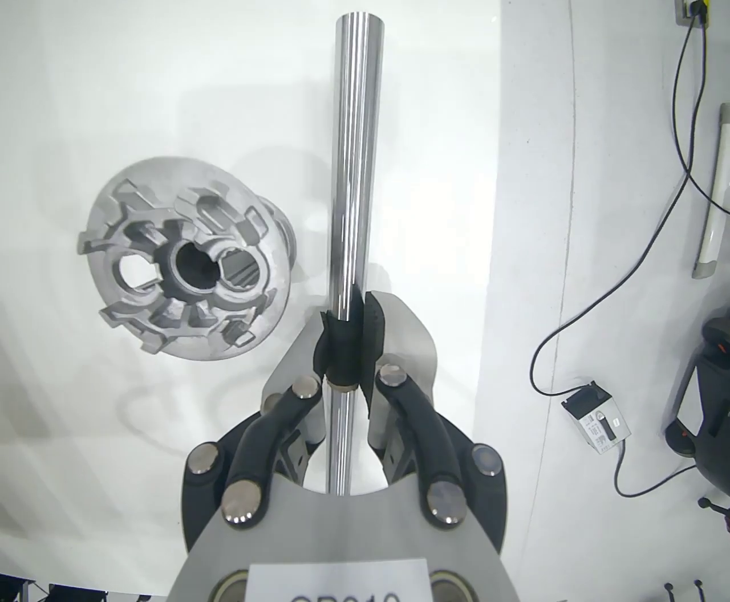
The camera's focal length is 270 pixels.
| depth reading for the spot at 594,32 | 57 cm |
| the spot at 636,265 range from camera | 72 cm |
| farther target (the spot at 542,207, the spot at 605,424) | The spot at 605,424 |
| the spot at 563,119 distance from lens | 63 cm |
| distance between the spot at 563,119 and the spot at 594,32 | 22 cm |
